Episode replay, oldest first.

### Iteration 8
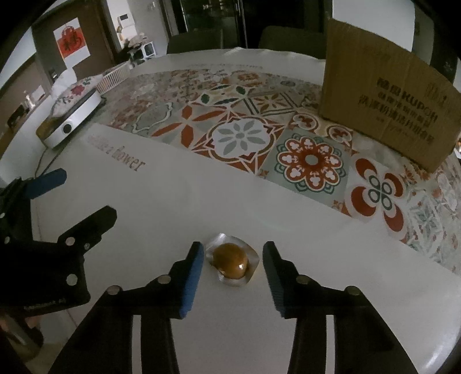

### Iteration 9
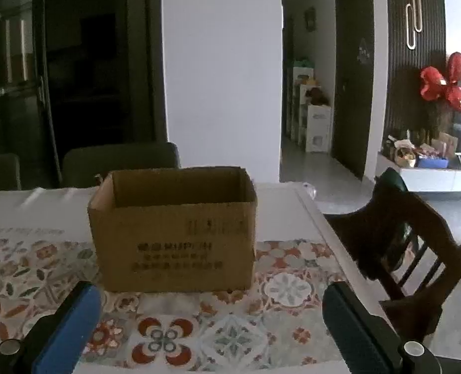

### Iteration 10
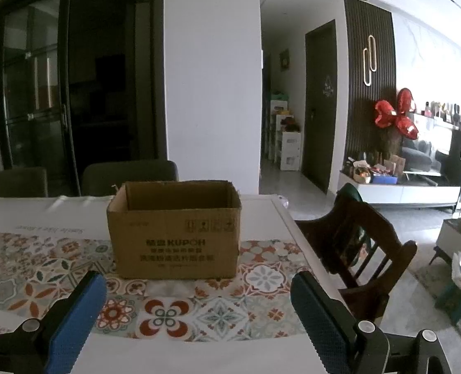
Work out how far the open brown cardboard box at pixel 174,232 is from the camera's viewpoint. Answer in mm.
The open brown cardboard box at pixel 174,232 sits about 413 mm away.
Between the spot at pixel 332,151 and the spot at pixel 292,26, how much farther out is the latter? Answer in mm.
488 mm, approximately.
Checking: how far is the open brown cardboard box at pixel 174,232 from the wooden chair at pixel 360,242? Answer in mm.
It comes to 520 mm.
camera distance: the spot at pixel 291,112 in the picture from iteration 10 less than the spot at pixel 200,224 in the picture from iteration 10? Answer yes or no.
no
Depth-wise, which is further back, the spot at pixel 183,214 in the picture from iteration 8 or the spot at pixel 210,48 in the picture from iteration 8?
The spot at pixel 210,48 in the picture from iteration 8, I'd say.
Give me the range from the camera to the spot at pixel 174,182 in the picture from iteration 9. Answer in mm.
523 mm or so.
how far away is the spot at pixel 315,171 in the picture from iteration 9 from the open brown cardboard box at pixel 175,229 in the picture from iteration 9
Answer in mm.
It comes to 2934 mm.
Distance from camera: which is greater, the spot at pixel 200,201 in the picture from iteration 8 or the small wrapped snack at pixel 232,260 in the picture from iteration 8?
Looks like the spot at pixel 200,201 in the picture from iteration 8.
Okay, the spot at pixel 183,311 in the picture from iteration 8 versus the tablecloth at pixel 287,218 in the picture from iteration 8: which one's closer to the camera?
The spot at pixel 183,311 in the picture from iteration 8 is in front.
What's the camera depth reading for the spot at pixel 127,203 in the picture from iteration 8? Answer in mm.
It's about 176 mm away.
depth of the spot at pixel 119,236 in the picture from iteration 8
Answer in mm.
About 156 mm.
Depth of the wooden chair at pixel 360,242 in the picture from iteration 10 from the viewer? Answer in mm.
It's 640 mm away.
